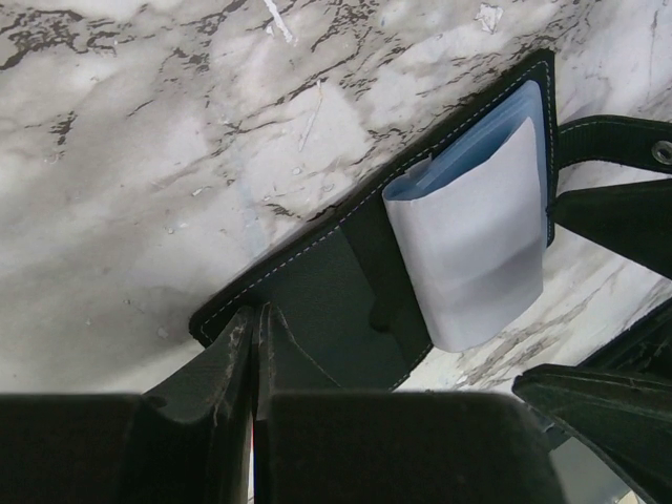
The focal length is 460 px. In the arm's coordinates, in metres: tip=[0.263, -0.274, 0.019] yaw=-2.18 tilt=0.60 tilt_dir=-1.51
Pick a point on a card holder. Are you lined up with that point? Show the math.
Card holder: pixel (331, 277)
Spot straight below the gripper: (251, 305)
Offset right in the image ≈ 0.028 m
Offset up in the image ≈ 0.005 m
Image right, in the arm's axes = (cos(yaw), sin(yaw)) = (cos(-2.18), sin(-2.18)) = (-0.572, -0.820)
Image up, in the arm's axes = (-sin(yaw), cos(yaw)) = (0.820, -0.572)
Move = offset right × image right + offset up × image up = 0.028 × (-0.572, -0.820) + 0.005 × (0.820, -0.572) = (-0.012, -0.026) m
Goal = tip + move = (0.263, -0.274) + (-0.012, -0.026) = (0.251, -0.300) m
Length of the move = √((-0.012)² + (-0.026)²) = 0.029 m
Lined up (within 0.02 m)? 0.029 ≥ 0.02, so no
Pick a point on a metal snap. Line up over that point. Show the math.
Metal snap: pixel (665, 151)
Spot straight below the gripper: (251, 305)
Offset right in the image ≈ 0.157 m
Offset up in the image ≈ 0.040 m
Image right, in the arm's axes = (cos(yaw), sin(yaw)) = (cos(-2.18), sin(-2.18)) = (-0.572, -0.820)
Image up, in the arm's axes = (-sin(yaw), cos(yaw)) = (0.820, -0.572)
Move = offset right × image right + offset up × image up = 0.157 × (-0.572, -0.820) + 0.040 × (0.820, -0.572) = (-0.057, -0.152) m
Goal = tip + move = (0.263, -0.274) + (-0.057, -0.152) = (0.206, -0.426) m
Length of the move = √((-0.057)² + (-0.152)²) = 0.162 m
Lined up before moving (within 0.02 m)? 0.162 ≥ 0.02, so no
